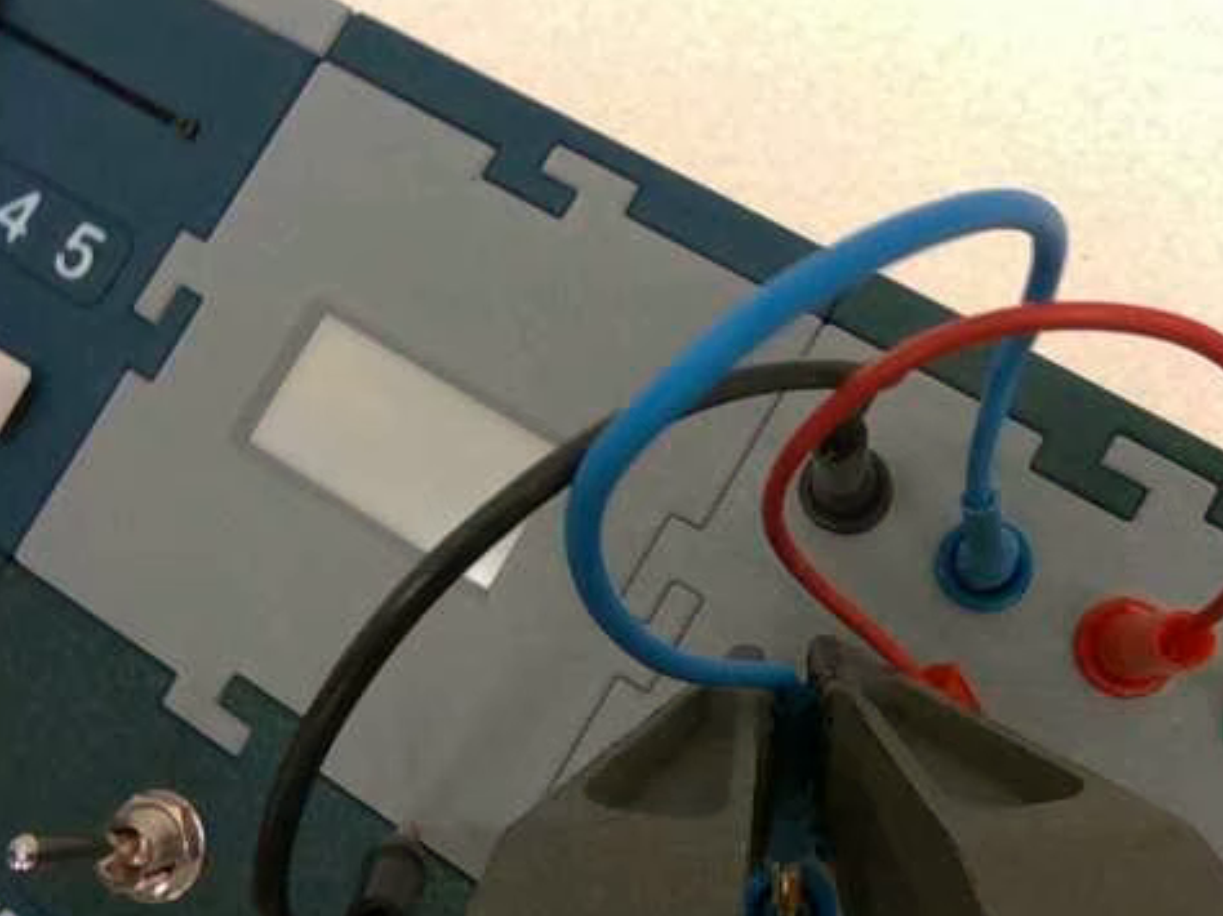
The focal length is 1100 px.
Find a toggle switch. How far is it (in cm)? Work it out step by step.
Position in the image: (140, 850)
Edges: (11, 847), (207, 847)
Apparent span = 207 - 11 = 196 px
Actual span ≈ 2.7 cm
Distance = focal length · actual span / apparent span = 1100 · 2.7 / 196 = 15.2 cm
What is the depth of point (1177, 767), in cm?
15.1
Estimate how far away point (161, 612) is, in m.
0.176
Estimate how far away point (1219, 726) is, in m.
0.151
